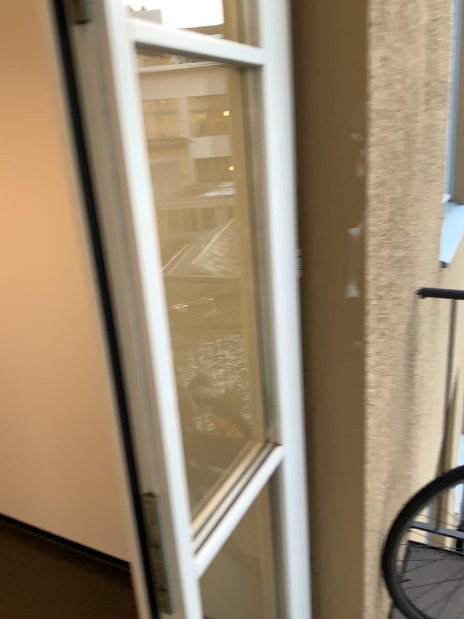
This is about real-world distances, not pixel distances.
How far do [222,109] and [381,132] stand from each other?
15.0 inches

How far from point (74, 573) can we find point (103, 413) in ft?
2.46

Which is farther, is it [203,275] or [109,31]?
[203,275]

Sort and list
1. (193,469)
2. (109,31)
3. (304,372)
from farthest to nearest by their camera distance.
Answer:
(193,469) → (304,372) → (109,31)

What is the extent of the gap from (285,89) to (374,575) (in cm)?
135

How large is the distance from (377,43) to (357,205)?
1.05 ft

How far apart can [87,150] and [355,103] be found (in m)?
0.61

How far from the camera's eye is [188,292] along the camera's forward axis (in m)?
1.46

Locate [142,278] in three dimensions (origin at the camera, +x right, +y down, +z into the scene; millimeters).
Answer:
(-112, -31, 652)

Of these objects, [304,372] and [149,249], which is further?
[304,372]

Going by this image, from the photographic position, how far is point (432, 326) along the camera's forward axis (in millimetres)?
2312

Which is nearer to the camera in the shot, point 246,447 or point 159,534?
point 159,534

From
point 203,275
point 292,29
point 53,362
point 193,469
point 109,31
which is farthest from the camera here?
point 53,362

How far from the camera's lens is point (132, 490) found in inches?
30.0

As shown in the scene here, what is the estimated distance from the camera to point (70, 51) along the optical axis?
0.58 m

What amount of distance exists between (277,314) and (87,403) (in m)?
1.06

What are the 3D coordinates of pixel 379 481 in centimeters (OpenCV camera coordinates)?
(40, 48, 138)

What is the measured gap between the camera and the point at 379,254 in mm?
1178

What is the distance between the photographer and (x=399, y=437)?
169 centimetres

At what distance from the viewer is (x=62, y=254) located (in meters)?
1.67

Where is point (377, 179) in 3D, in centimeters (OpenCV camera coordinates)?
(31, -26, 110)

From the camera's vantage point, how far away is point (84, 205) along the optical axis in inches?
24.6

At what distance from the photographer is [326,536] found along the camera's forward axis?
1.36 m
